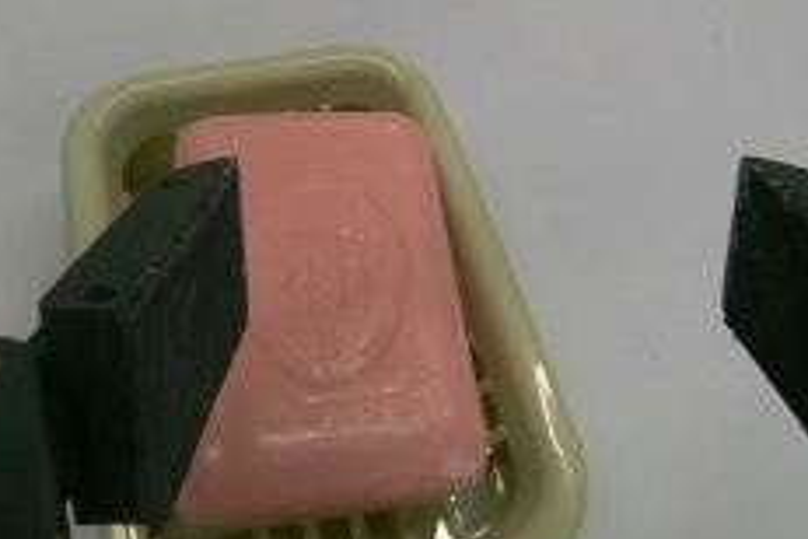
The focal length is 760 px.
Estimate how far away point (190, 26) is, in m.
0.222
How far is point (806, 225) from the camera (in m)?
0.084
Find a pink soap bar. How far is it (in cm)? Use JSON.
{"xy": [348, 418], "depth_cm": 12.7}
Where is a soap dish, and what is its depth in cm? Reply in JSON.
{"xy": [494, 533], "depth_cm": 13.5}
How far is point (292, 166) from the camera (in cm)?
14.9
